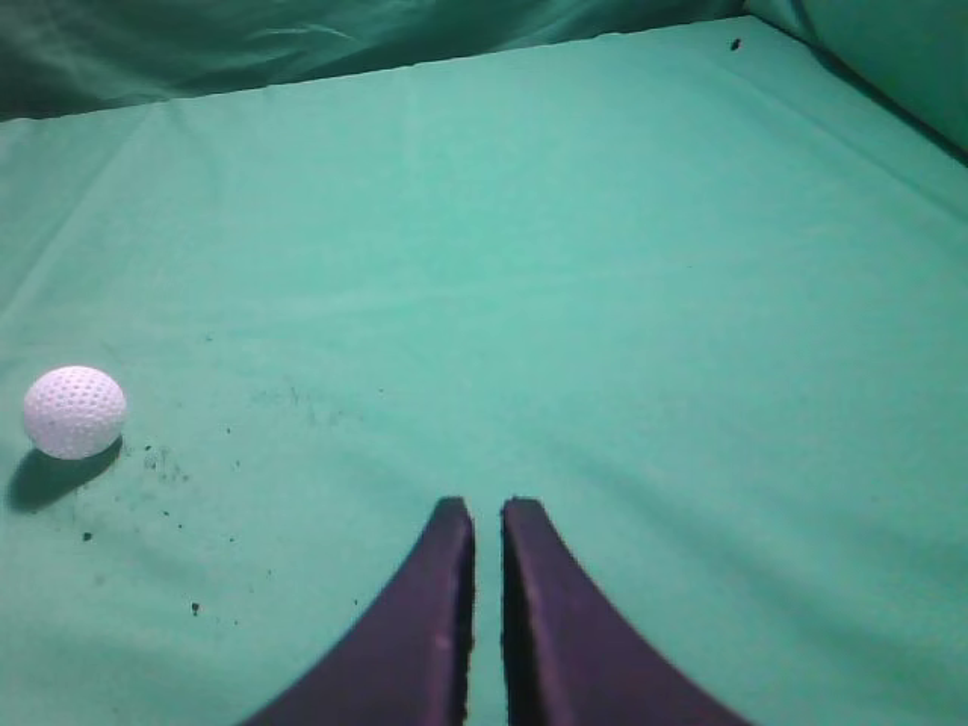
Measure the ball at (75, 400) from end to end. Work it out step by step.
Actual size ≈ 4.0 cm
Edges: (75, 366), (75, 460)
Size in the image = 460 − 366 = 94 px
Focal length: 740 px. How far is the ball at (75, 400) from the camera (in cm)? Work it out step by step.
Depth = focal length × actual size ÷ size in the image = 740 × 4.0 ÷ 94 = 31.5 cm
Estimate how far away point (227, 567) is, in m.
0.275
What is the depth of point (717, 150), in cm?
49.2
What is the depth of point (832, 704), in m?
0.213
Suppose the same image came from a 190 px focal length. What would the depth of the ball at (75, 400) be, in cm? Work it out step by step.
Depth = focal length × actual size ÷ size in the image = 190 × 4.0 ÷ 94 = 8.1 cm
